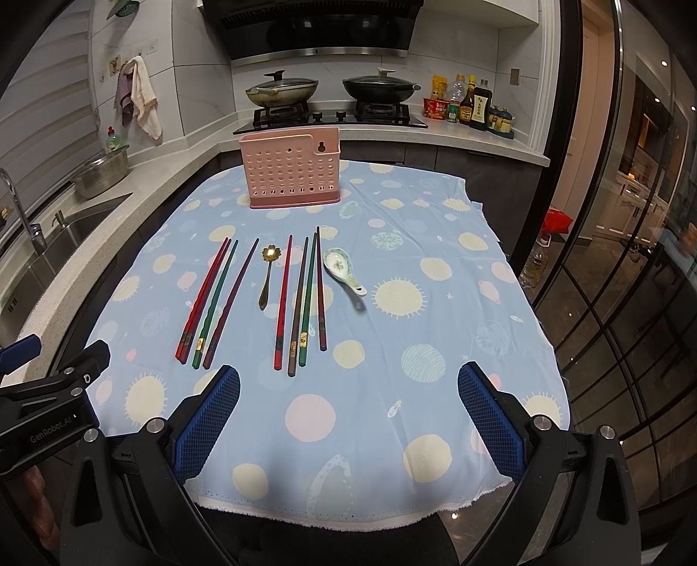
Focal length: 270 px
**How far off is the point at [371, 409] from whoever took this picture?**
Around 235 mm.

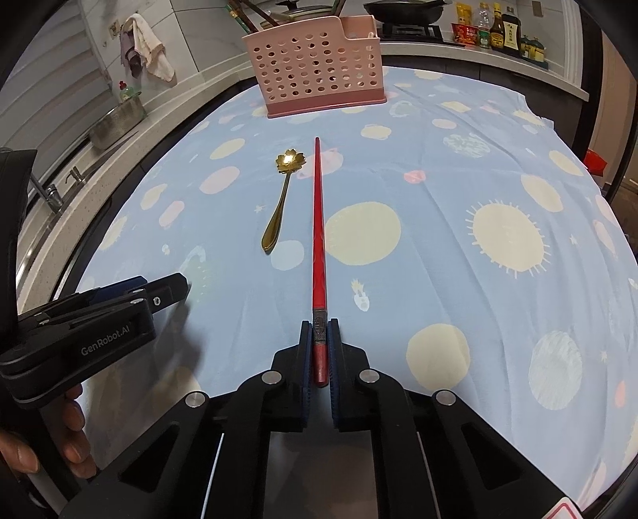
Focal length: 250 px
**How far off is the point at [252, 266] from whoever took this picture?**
Around 160 mm.

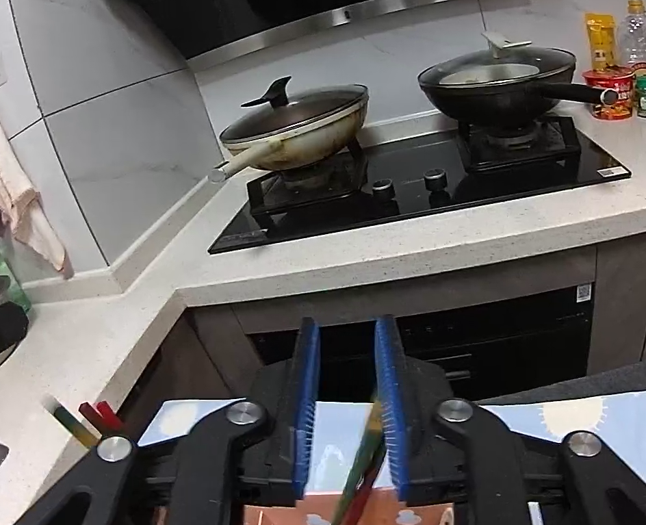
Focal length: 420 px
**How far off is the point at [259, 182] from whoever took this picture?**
Around 845 mm.

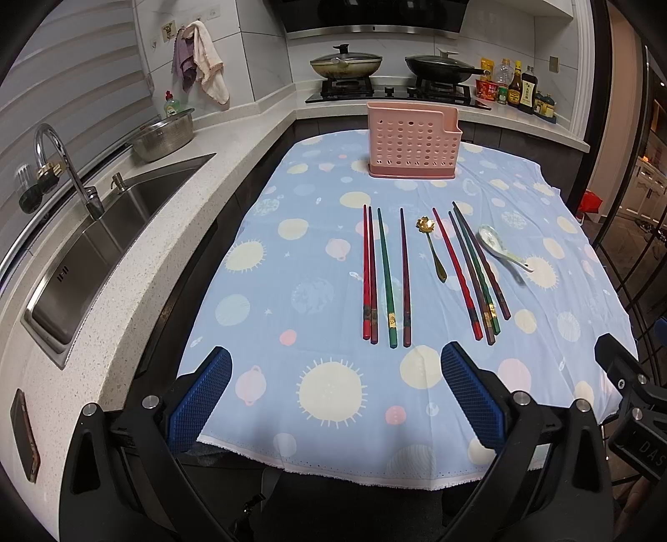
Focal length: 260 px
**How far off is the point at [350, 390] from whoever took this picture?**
Around 224 mm.

